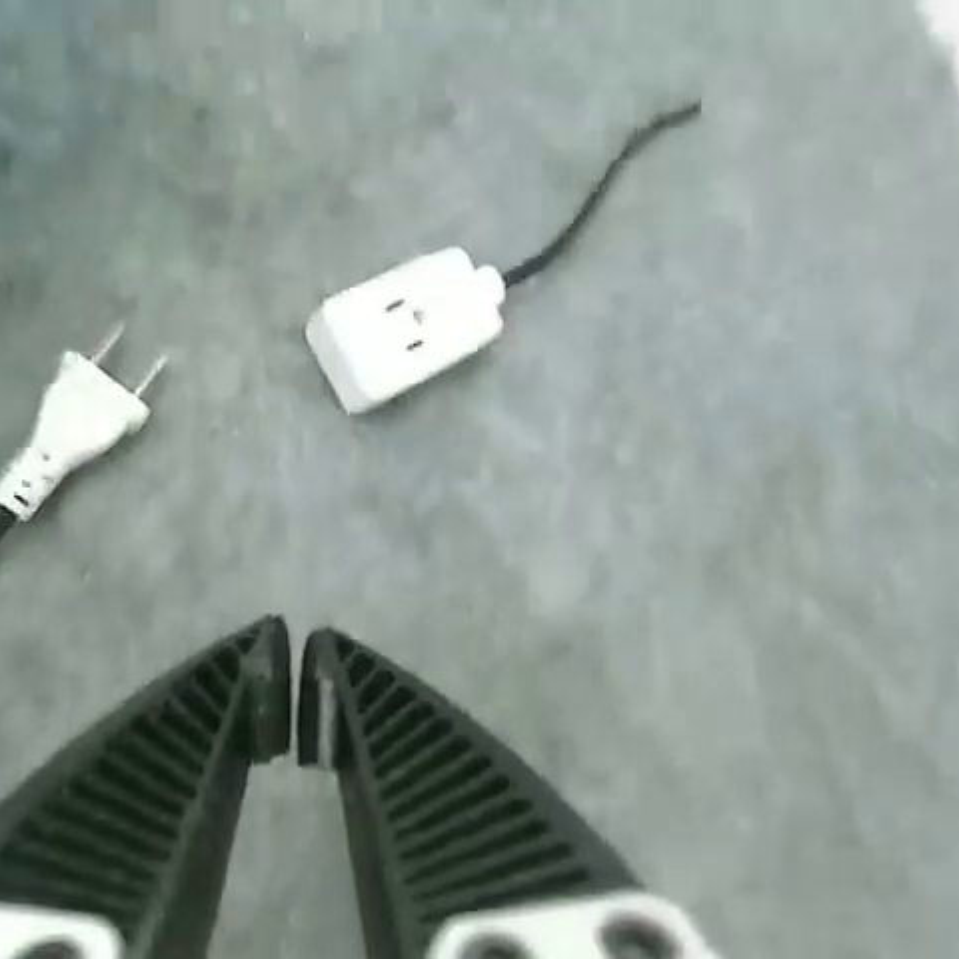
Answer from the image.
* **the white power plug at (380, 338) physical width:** 32 mm
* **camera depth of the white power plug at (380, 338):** 236 mm
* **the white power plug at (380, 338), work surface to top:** 19 mm
